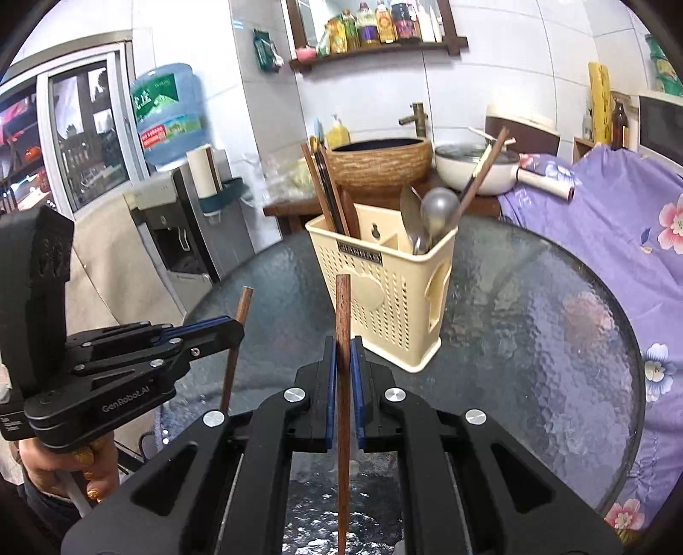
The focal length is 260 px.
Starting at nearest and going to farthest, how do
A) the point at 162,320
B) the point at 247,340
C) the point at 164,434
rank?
1. the point at 164,434
2. the point at 247,340
3. the point at 162,320

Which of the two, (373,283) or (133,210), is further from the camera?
(133,210)

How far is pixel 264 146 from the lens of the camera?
88.4 centimetres

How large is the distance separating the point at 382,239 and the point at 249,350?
0.242m

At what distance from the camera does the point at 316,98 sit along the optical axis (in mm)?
1028

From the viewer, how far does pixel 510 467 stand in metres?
0.046

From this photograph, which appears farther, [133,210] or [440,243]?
[133,210]

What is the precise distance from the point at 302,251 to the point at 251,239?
63.8cm

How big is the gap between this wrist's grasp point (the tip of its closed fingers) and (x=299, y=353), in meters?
0.224

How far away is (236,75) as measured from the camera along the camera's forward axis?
2.241 ft

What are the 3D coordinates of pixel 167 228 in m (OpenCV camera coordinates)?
(-0.714, -0.194, 0.894)

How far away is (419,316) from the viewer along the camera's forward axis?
229mm

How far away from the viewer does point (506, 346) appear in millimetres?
277

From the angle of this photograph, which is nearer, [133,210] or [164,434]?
[164,434]

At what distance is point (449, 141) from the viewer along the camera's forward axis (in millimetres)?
968

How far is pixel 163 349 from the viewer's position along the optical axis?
110mm

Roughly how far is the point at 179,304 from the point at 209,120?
2.796 feet

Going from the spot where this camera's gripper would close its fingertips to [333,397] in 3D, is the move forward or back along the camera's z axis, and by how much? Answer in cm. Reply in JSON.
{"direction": "back", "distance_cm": 4.8}

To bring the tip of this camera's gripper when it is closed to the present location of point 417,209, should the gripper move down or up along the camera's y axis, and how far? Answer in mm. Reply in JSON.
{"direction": "up", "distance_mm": 97}

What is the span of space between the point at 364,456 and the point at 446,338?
17.9 centimetres

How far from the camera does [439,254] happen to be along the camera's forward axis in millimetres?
203

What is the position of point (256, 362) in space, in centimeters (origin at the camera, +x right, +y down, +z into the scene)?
(-11.6, 11.8, 33.3)

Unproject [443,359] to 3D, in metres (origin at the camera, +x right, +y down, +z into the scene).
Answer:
(0.122, 0.100, 0.288)

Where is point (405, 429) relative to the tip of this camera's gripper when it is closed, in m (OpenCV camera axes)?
(0.017, 0.008, -0.064)

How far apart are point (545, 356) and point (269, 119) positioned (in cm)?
109.9

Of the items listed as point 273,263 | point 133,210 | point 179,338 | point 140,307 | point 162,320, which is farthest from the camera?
point 162,320

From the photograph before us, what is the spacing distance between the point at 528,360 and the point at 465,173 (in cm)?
57.0
